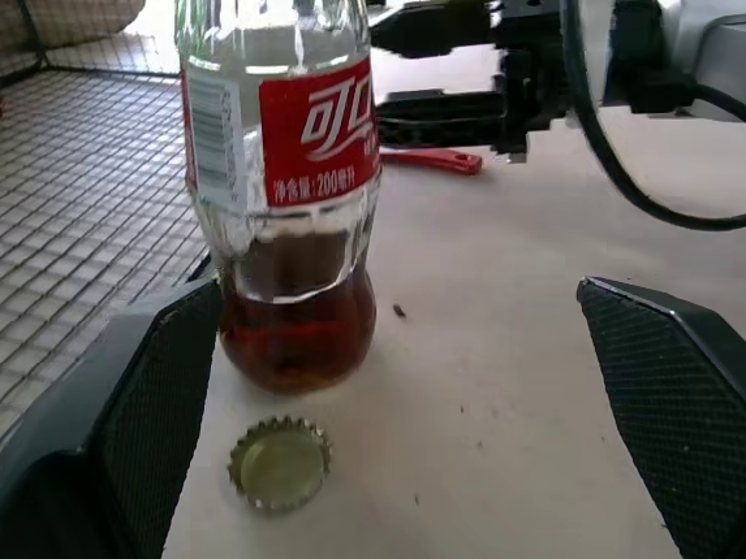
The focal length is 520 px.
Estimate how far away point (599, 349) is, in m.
0.09
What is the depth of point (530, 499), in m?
0.15
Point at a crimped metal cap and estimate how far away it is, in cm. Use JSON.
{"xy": [280, 460], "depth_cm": 15.6}
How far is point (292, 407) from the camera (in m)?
0.17
